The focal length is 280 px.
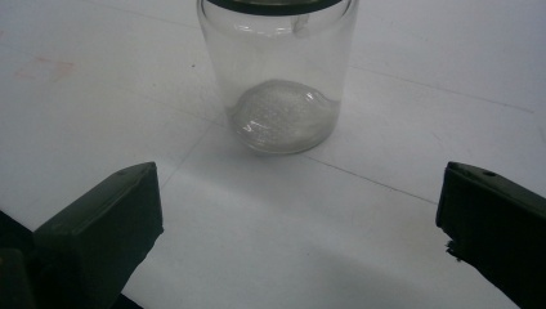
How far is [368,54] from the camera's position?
0.221 m

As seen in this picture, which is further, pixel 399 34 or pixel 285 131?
pixel 399 34

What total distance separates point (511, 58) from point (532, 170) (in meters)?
0.101

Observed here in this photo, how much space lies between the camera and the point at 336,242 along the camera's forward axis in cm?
14.2

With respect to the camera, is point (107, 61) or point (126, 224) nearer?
point (126, 224)

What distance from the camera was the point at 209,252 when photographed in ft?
0.471

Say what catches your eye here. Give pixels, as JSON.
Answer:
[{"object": "jar", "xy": [280, 71]}]

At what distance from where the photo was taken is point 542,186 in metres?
0.151

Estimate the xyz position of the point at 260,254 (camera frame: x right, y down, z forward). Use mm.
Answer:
(-6, 50, 142)

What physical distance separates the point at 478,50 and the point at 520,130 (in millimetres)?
79

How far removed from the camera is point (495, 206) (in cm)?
6.9

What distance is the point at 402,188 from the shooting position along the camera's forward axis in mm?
155

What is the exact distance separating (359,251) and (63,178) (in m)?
0.182

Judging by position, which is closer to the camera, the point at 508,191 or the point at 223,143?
the point at 508,191

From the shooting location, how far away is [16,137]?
198 mm

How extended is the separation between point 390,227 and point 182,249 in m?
0.109

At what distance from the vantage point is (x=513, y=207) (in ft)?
0.212

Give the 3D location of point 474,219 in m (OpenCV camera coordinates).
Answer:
(0.055, 0.017, 0.075)
